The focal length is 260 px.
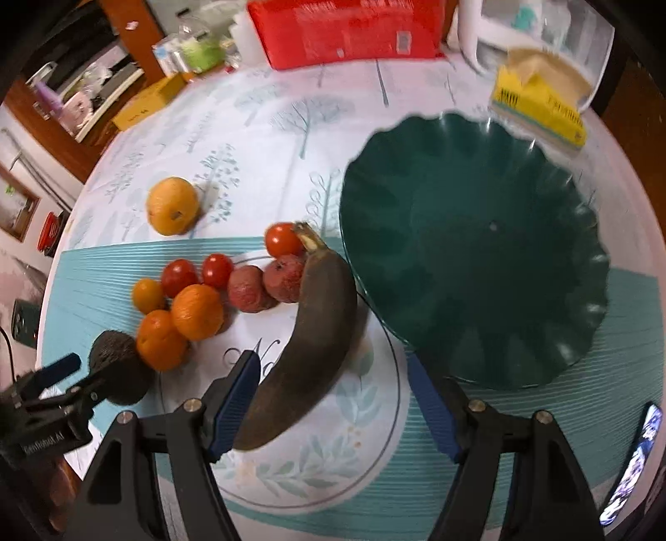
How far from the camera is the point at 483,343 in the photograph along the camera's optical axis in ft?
0.44

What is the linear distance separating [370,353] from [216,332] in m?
0.11

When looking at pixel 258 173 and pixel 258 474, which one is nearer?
pixel 258 474

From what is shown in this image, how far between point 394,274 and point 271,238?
3.30 inches

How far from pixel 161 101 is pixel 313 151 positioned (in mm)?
427

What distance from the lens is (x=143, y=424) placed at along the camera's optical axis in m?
0.06

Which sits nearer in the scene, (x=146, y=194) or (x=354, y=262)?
(x=354, y=262)

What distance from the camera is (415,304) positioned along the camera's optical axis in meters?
0.14

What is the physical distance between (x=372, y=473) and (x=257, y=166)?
0.887ft

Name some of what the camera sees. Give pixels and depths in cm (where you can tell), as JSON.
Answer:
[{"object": "browned banana", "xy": [312, 333], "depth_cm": 13.3}, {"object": "scalloped green plate", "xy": [478, 249], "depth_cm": 15.8}, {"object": "phone", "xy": [632, 457]}, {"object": "yellow box", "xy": [145, 104]}, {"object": "yellow packet", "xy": [541, 108]}]

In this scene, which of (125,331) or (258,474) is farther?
(125,331)

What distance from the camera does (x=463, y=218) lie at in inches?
6.59

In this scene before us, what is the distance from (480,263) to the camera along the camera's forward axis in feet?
0.51

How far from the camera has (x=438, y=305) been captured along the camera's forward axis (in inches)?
5.76

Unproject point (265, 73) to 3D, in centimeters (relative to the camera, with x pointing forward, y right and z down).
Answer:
(30.0, -11.4, -35.2)

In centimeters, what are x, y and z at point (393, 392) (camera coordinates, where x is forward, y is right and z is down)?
(14.5, 3.6, 6.6)

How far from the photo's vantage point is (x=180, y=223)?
190mm

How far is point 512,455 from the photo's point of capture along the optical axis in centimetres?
11.5
